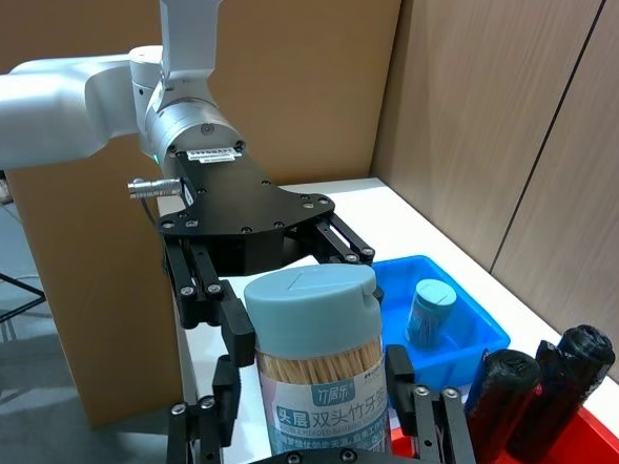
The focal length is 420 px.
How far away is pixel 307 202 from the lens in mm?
216

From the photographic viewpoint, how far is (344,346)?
13.4 centimetres

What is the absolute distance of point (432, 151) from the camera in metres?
0.787

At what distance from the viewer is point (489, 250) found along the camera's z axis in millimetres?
694

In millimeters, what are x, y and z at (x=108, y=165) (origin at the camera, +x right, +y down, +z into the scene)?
(-339, -113, 692)

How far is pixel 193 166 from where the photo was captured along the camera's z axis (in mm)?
237

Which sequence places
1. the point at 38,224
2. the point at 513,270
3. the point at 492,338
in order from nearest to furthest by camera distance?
the point at 492,338, the point at 513,270, the point at 38,224

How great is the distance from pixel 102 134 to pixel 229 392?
281mm

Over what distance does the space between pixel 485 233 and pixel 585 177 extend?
0.192 metres

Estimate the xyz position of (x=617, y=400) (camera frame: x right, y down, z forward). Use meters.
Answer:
(0.373, 0.205, 0.501)

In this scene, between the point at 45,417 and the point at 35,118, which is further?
the point at 45,417

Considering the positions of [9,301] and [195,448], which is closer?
[195,448]

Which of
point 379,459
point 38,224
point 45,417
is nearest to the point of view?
point 379,459

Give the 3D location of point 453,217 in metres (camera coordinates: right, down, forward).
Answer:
(0.264, -0.026, 0.763)

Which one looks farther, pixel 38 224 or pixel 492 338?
pixel 38 224

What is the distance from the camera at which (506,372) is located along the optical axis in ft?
1.003

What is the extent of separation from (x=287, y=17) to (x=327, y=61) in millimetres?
113

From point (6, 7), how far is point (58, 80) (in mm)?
378

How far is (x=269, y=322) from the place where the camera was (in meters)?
0.138

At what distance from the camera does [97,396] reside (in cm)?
97.1

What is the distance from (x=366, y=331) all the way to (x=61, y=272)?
79.0 centimetres

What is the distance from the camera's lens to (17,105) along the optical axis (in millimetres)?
294

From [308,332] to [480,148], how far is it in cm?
63.9
